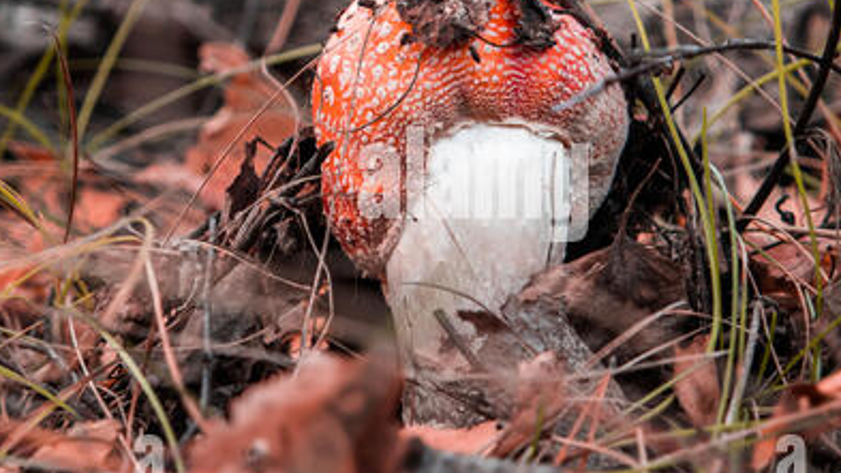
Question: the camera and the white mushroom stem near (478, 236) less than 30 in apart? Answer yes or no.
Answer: yes

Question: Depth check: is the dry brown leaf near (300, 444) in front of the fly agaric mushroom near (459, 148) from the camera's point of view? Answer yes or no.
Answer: yes

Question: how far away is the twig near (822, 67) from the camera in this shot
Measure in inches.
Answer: 11.6 in

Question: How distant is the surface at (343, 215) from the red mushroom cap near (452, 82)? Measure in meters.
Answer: 0.040 m

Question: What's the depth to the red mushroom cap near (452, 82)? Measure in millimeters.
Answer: 296 mm

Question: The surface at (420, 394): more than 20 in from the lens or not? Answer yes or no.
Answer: no

